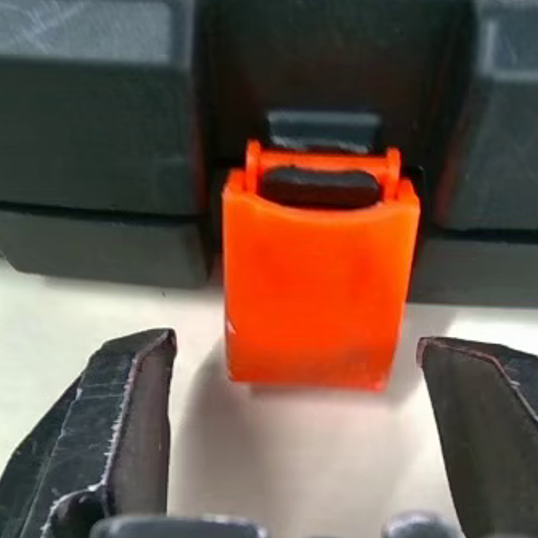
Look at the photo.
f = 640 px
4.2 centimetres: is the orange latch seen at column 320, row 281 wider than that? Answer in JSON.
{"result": false}
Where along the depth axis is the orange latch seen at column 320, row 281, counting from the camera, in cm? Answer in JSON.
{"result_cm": 9.4}
